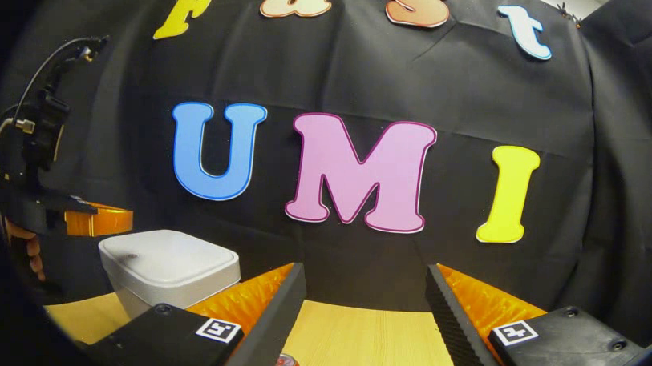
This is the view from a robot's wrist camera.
Q1. How far from the camera would you say the wooden table at pixel (x=357, y=358) is? Tell me briefly.
A1. The wooden table at pixel (x=357, y=358) lies at roughly 49.5 centimetres from the camera.

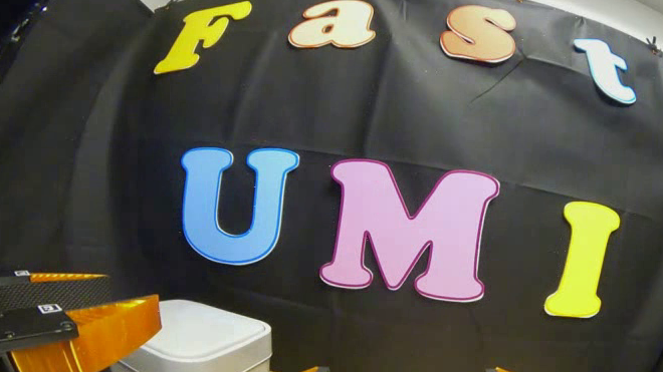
Q2. How far from the camera would you say the surface at (x=219, y=365) is? Tell me briefly.
A2. The surface at (x=219, y=365) lies at roughly 31.4 centimetres from the camera.

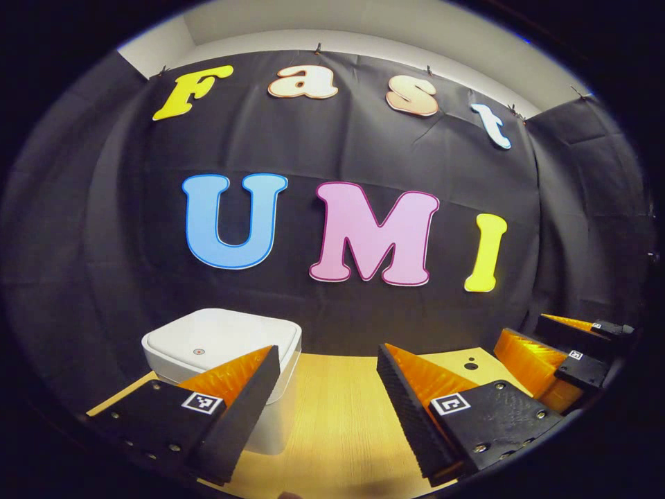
Q3. How far from the camera would you say the surface at (x=377, y=119) is? Tell me briefly.
A3. The surface at (x=377, y=119) lies at roughly 57.1 centimetres from the camera.

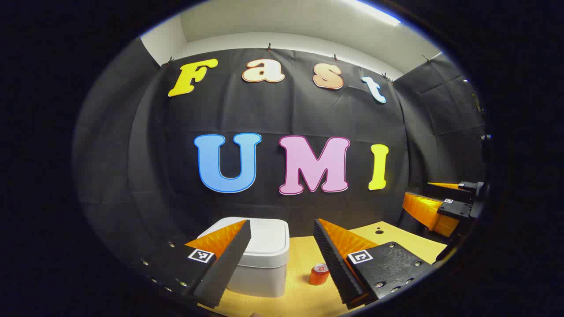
Q4. How far from the camera would you say the surface at (x=307, y=174) is? Tell me briefly.
A4. The surface at (x=307, y=174) lies at roughly 65.3 centimetres from the camera.

